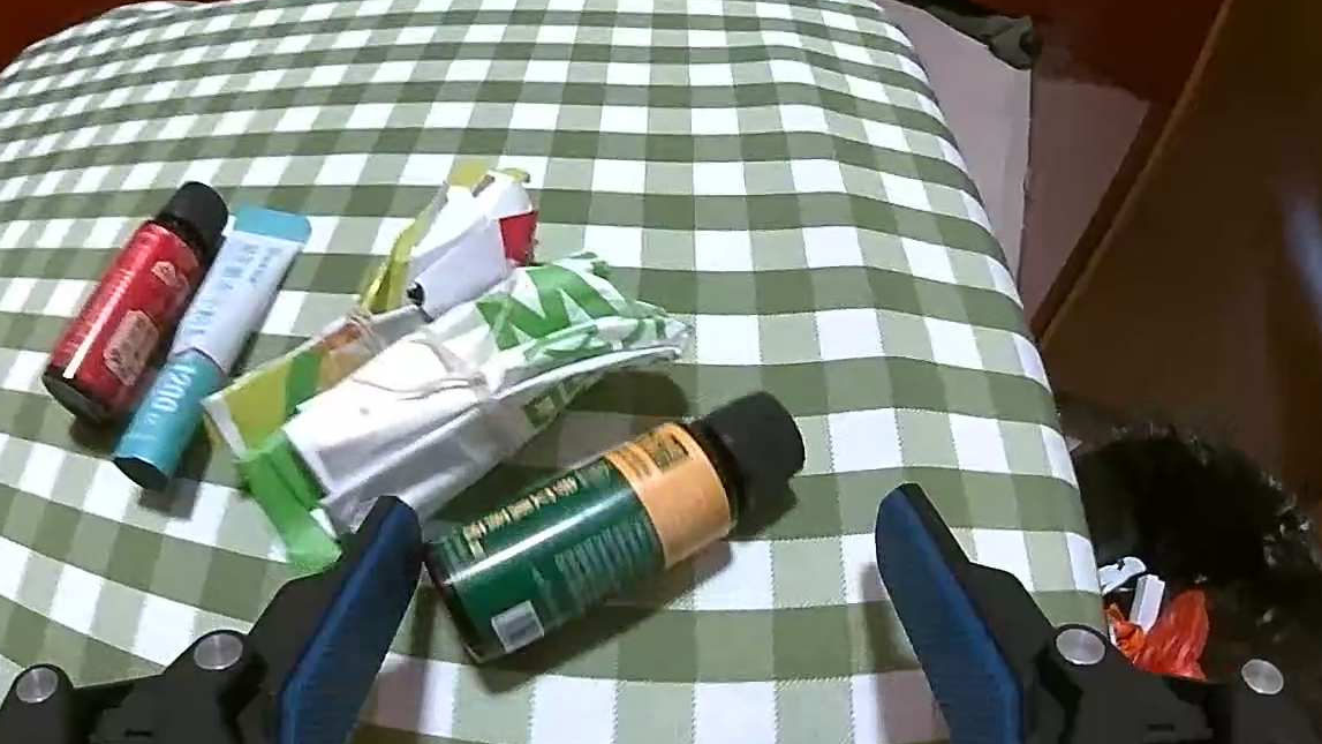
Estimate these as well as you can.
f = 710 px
What is the longest dimension of the orange label at pixel (665, 465)? Report lengths in inches.
0.9 inches.
Could you estimate how far the orange label at pixel (665, 465) is from the camera? Report lengths in inches.
4.8 inches.
How far is the red bottle at pixel (133, 309) from the orange label at pixel (665, 465)? Report lengths in inches.
5.2 inches.
